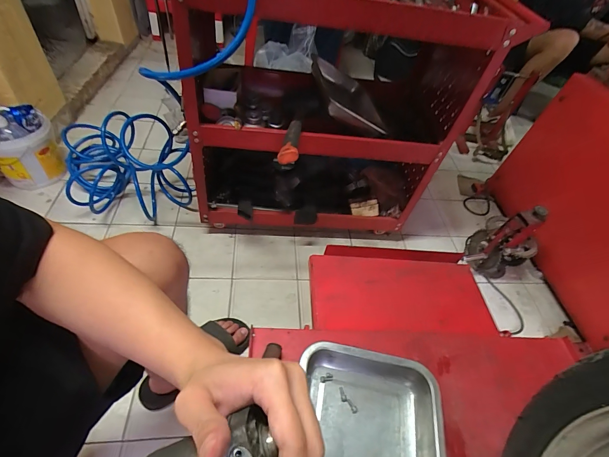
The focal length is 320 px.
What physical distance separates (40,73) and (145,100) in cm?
44.2

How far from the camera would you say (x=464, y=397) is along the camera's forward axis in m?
0.516

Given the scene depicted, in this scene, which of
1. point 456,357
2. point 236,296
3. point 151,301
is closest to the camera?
point 151,301

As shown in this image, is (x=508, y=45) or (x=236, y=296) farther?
(x=236, y=296)

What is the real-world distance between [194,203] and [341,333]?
77.3 cm

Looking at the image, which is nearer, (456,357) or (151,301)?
(151,301)

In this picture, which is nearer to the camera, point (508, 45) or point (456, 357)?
point (456, 357)

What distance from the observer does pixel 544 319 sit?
3.342ft

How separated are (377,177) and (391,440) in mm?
769

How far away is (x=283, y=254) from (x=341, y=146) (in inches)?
16.05

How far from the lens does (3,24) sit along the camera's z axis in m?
1.008

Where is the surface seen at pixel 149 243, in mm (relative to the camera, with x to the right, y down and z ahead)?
(-197, 19, 406)

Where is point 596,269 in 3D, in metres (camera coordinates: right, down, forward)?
(0.900, 0.128, 0.981)

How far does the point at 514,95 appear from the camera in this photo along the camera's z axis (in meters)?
1.510

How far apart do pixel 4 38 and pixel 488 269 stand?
1744 mm

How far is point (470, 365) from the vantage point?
1.794ft

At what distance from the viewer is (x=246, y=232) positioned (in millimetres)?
1095

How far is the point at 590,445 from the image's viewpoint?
0.335 m

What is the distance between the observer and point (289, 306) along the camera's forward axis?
0.943 metres

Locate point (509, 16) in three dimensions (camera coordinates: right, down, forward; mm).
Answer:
(394, -408, 613)

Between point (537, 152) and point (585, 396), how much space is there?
1.103m

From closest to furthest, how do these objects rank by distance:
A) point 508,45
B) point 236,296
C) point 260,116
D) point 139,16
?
1. point 508,45
2. point 260,116
3. point 236,296
4. point 139,16

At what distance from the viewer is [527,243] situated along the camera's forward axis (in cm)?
101.1
